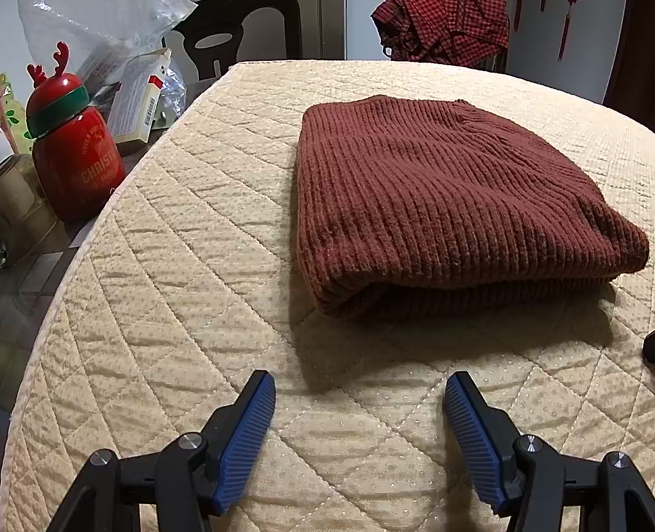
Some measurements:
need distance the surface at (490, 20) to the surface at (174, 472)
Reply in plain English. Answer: Roughly 128.2 cm.
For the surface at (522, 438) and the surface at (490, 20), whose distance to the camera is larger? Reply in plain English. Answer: The surface at (490, 20), I'd say.
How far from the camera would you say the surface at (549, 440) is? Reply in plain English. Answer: 9.5 cm.
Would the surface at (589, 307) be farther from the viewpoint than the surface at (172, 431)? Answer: Yep
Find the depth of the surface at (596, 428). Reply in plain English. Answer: Roughly 9.3 cm from the viewpoint.
